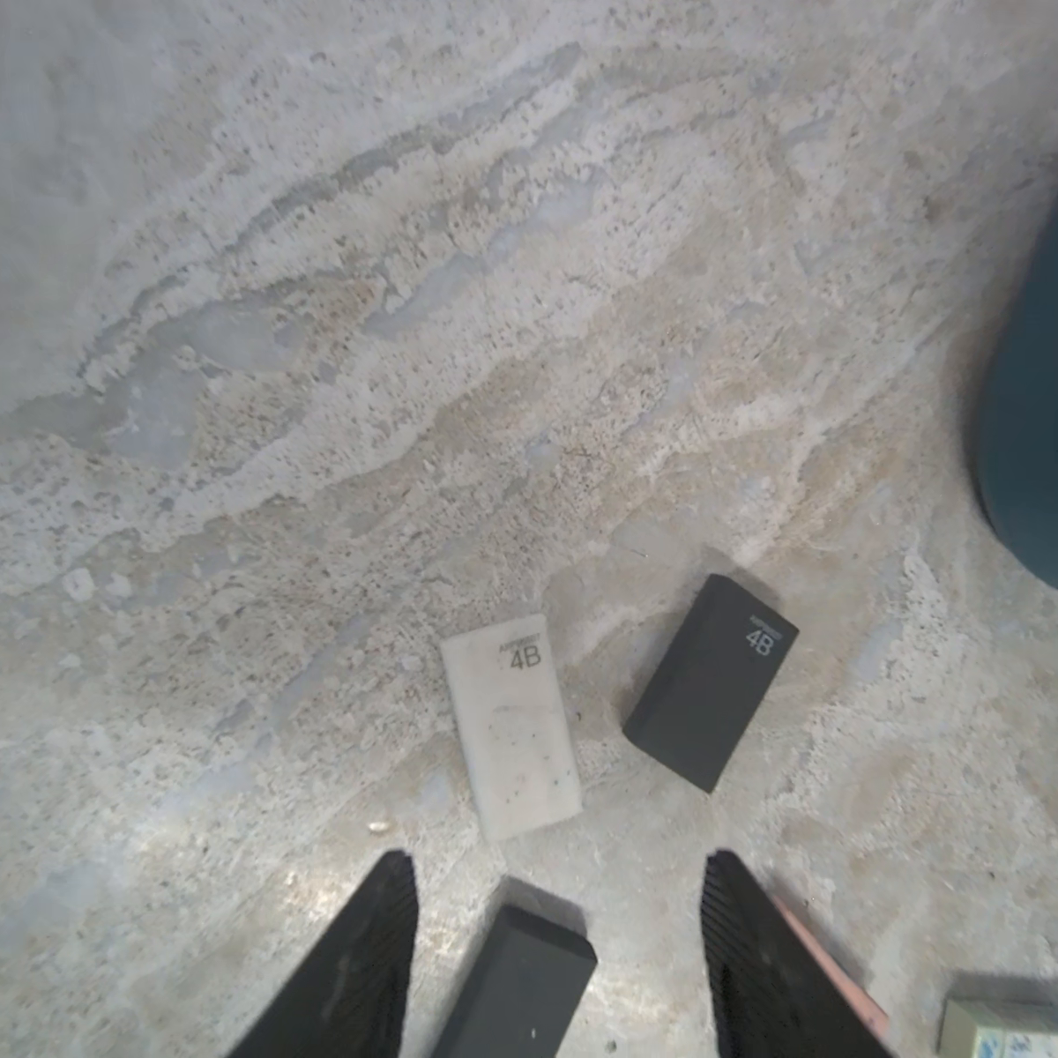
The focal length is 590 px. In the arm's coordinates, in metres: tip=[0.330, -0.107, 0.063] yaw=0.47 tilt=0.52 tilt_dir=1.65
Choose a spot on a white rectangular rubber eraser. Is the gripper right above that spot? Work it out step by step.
White rectangular rubber eraser: pixel (501, 674)
Going straight down, the gripper lands at: (526, 778)
Gap right in the image ~ -0.006 m
Gap up in the image ~ 0.022 m
Image right, in the arm's axes = (cos(yaw), sin(yaw)) = (cos(0.47), sin(0.47)) = (0.892, 0.453)
Image up, in the arm's axes = (-sin(yaw), cos(yaw)) = (-0.453, 0.892)
Move = gap right * image right + gap up * image up = -0.006 * (0.892, 0.453) + 0.022 * (-0.453, 0.892) = (-0.015, 0.017) m
Goal = tip + move = (0.330, -0.107) + (-0.015, 0.017) = (0.315, -0.090) m
Distance to move = sqrt((-0.015)**2 + 0.017**2) = 0.023 m
Lined up (within 0.02 m)? 0.023 >= 0.02, so no
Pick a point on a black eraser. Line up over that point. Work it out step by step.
Black eraser: pixel (707, 689)
Going straight down, the gripper lands at: (526, 778)
Gap right in the image ~ 0.043 m
Gap up in the image ~ 0.017 m
Image right, in the arm's axes = (cos(yaw), sin(yaw)) = (cos(0.47), sin(0.47)) = (0.892, 0.453)
Image up, in the arm's axes = (-sin(yaw), cos(yaw)) = (-0.453, 0.892)
Move = gap right * image right + gap up * image up = 0.043 * (0.892, 0.453) + 0.017 * (-0.453, 0.892) = (0.031, 0.035) m
Goal = tip + move = (0.330, -0.107) + (0.031, 0.035) = (0.361, -0.072) m
Distance to move = sqrt(0.031**2 + 0.035**2) = 0.047 m
Lined up to begin with (within 0.02 m)? 0.047 >= 0.02, so no
